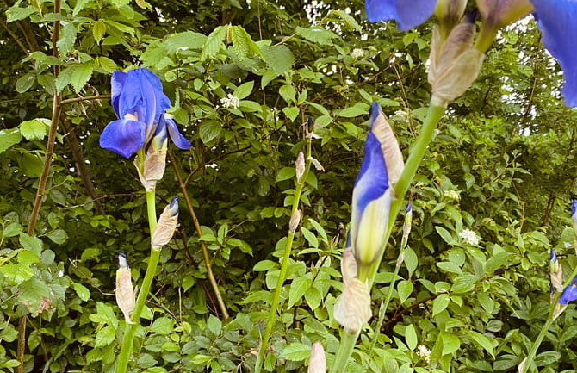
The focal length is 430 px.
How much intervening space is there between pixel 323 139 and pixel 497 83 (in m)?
1.00

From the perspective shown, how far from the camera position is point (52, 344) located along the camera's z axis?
5.55ft

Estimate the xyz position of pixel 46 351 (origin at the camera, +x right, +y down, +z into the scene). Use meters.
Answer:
(-0.89, 0.60, 1.59)

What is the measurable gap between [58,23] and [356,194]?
39.6 inches

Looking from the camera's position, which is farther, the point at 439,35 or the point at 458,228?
the point at 458,228

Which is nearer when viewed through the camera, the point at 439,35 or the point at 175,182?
the point at 439,35

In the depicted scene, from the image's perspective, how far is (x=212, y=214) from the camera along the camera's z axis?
6.26 feet

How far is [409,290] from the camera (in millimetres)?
1167

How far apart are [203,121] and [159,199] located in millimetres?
479

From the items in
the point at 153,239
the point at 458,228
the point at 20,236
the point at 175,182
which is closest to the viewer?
the point at 153,239

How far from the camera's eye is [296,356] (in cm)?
86

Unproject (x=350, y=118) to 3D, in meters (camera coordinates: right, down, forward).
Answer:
(0.24, -0.27, 1.69)

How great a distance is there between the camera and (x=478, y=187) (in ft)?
5.72

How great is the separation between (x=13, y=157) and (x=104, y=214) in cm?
64

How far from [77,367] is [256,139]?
3.61 ft

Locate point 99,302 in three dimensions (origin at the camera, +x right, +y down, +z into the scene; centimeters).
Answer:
(-48, 29, 109)

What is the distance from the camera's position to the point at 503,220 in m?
1.91

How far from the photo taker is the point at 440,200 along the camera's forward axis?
1490mm

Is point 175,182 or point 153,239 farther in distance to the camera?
point 175,182

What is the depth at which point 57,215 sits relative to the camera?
4.80 ft

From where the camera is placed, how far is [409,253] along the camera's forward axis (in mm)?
1195

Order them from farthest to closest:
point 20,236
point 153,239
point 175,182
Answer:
point 175,182 → point 20,236 → point 153,239

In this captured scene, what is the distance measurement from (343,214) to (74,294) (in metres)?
1.03
